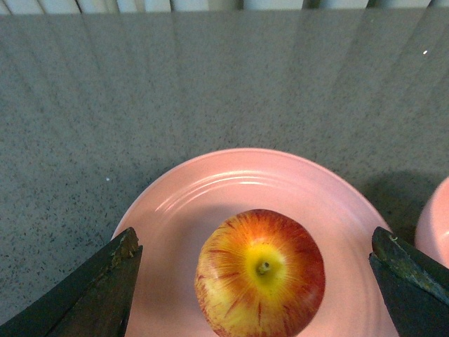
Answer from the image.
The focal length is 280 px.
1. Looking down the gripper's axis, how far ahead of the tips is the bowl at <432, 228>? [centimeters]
Roughly 4.8 centimeters ahead of the tips.
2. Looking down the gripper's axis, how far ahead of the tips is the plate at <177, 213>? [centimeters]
Roughly 9.2 centimeters ahead of the tips.
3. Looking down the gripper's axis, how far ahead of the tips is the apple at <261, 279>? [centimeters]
Roughly 1.2 centimeters ahead of the tips.
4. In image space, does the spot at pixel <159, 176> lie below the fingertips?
No.
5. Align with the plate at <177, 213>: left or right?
I'd say left.
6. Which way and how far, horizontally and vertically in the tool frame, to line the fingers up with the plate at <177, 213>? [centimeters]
You'd move 4.5 centimeters left and 6.4 centimeters down.
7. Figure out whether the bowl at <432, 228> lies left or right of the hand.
Should be right.
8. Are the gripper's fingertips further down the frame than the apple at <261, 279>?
No.
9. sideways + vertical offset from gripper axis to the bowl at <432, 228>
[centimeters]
It's 11.4 centimeters right and 4.1 centimeters down.
